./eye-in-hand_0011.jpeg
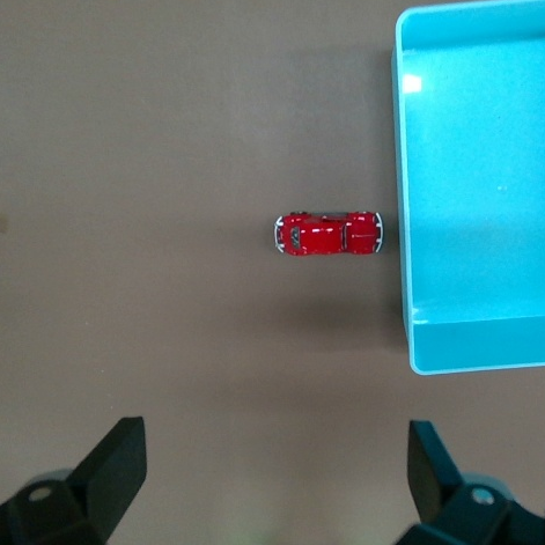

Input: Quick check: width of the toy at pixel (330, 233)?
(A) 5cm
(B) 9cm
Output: (A)
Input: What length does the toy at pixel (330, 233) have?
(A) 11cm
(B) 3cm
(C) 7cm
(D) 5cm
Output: (A)
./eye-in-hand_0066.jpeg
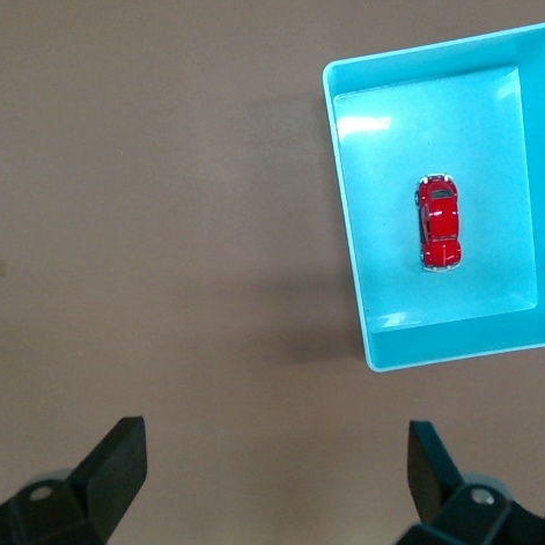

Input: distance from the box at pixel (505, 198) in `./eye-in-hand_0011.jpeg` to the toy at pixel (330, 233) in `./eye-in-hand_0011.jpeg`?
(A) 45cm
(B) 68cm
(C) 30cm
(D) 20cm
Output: (D)
